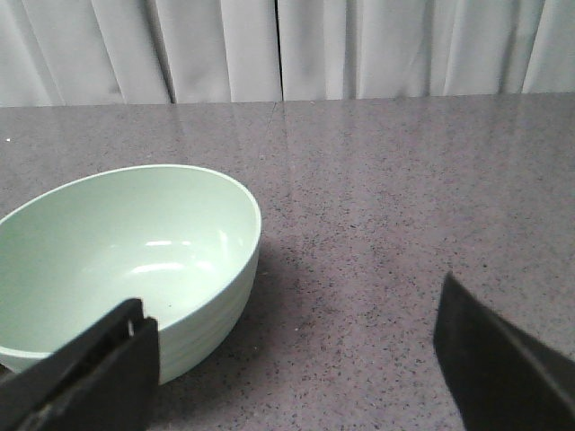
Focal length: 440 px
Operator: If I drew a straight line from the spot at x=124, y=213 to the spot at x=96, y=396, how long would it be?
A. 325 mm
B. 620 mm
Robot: A
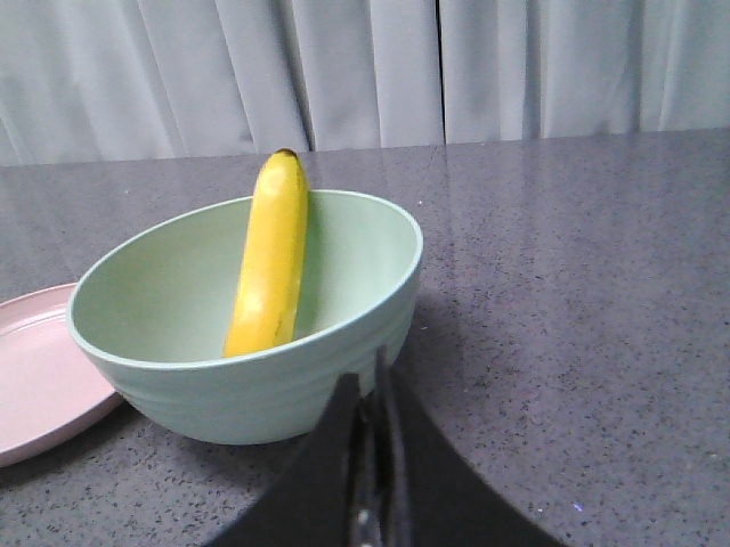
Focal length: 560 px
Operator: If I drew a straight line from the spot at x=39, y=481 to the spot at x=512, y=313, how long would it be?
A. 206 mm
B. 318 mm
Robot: B
